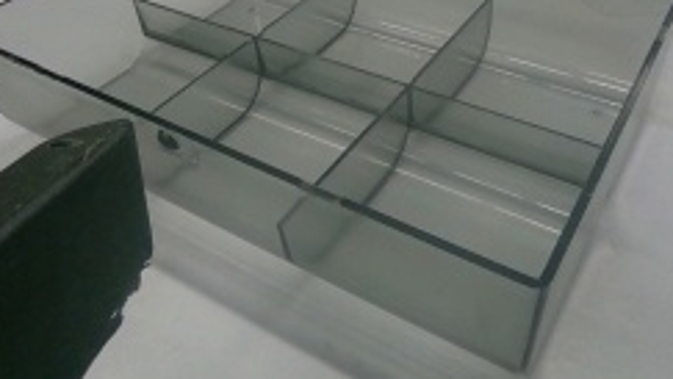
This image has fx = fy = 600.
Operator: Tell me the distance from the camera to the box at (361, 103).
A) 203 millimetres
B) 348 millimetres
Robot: A
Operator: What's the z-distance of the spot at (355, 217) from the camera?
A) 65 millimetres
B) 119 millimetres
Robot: B
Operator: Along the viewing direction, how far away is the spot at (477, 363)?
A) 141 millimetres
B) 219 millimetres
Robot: A
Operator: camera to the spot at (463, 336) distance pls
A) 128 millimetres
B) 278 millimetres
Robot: A
